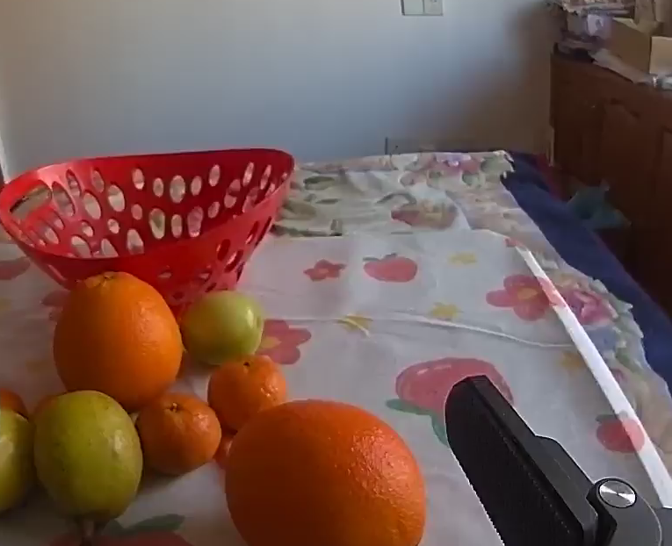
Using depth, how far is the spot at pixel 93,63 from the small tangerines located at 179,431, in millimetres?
2196 millimetres
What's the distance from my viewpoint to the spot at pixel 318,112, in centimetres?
219 centimetres
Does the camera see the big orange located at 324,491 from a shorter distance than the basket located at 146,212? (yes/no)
yes
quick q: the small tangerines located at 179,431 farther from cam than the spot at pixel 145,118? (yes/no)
no
